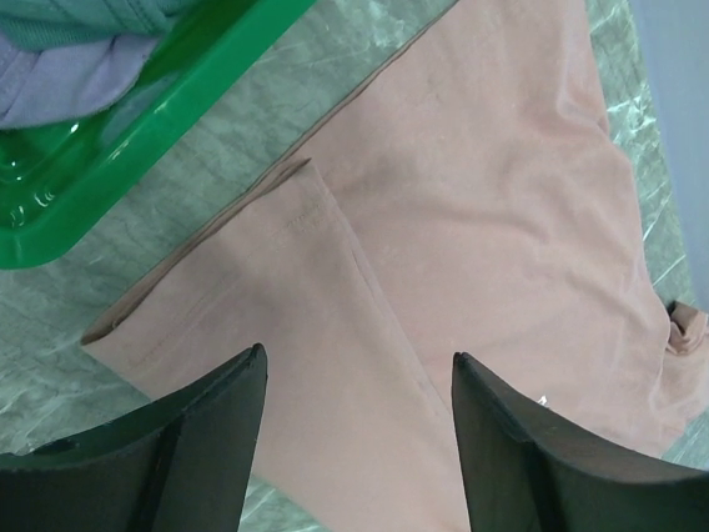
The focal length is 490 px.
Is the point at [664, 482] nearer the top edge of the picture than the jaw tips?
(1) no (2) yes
(1) no
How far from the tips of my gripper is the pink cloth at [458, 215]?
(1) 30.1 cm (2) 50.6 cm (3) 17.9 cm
(3) 17.9 cm
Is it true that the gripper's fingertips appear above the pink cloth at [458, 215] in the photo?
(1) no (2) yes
(1) no
